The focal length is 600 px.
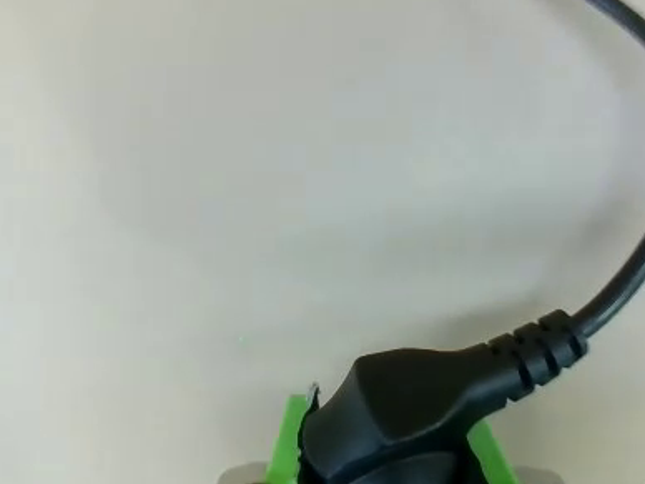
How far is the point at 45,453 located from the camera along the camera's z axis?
26.9 cm

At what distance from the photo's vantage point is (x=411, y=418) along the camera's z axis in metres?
0.110

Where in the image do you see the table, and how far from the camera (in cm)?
(128,185), 24.0 cm

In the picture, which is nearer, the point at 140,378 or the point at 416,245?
the point at 416,245

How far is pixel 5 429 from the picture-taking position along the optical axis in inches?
10.99

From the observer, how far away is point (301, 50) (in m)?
0.211

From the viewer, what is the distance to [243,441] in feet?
0.746

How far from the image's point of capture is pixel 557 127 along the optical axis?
18.2cm

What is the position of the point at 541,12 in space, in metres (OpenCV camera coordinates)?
(0.072, -0.077, 0.181)

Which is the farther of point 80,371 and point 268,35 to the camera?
point 80,371

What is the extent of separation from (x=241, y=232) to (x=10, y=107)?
14.5 centimetres

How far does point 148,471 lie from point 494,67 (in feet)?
0.706

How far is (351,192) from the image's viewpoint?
8.16 inches

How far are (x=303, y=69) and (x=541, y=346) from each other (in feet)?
0.447

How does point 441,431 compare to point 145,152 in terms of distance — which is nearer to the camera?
point 441,431

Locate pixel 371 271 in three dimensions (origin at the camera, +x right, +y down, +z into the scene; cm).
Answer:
(1.7, 1.0, 20.6)

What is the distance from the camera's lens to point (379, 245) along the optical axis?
0.672 feet

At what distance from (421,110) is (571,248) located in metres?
0.067
